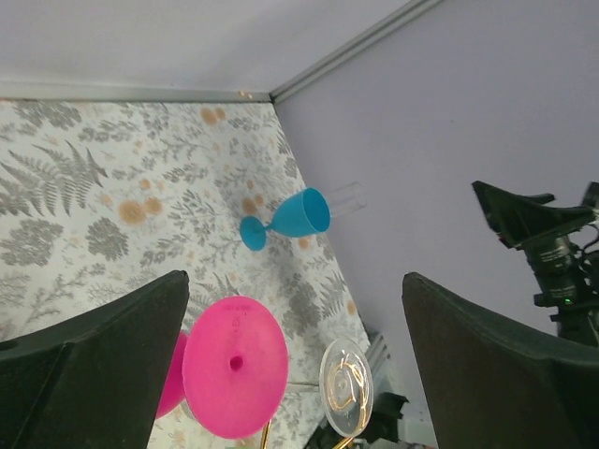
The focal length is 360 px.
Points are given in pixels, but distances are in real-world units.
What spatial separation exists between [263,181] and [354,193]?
0.742ft

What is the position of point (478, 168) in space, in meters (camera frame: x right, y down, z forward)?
(0.397, -0.136, 0.814)

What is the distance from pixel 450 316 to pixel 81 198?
0.54 m

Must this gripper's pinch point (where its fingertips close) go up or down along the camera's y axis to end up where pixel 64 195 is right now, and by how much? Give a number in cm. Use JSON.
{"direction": "up", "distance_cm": 6.3}

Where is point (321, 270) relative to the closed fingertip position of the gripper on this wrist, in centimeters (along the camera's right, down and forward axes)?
(5.2, 8.7, 77.5)

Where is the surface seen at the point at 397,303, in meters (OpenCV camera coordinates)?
(0.264, 0.207, 1.012)

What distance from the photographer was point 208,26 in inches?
21.57

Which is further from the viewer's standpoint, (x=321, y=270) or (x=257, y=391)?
(x=321, y=270)

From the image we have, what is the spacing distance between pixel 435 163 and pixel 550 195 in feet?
1.06

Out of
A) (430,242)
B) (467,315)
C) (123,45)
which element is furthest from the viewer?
(430,242)

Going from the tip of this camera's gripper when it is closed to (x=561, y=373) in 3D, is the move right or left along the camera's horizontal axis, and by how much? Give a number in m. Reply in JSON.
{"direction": "right", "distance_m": 0.046}

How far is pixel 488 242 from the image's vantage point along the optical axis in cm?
84.8

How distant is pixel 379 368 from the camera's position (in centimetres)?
100.7

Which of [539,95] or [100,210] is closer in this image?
[100,210]

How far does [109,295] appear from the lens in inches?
19.52

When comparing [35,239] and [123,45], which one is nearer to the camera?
[35,239]

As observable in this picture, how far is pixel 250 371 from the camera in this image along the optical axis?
0.691 ft

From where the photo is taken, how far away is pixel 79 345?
0.248 ft

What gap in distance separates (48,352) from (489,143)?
2.888 feet

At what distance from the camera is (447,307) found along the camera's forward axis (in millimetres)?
103

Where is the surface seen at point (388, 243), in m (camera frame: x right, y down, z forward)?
(0.232, 0.039, 0.975)

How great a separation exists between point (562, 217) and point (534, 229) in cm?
3.5

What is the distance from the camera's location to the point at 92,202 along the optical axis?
0.51 metres

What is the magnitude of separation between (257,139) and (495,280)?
0.66 m

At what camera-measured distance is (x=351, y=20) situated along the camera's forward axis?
74.1cm

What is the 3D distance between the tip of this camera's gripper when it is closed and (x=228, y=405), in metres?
0.09

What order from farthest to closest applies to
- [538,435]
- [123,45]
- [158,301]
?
[123,45], [158,301], [538,435]
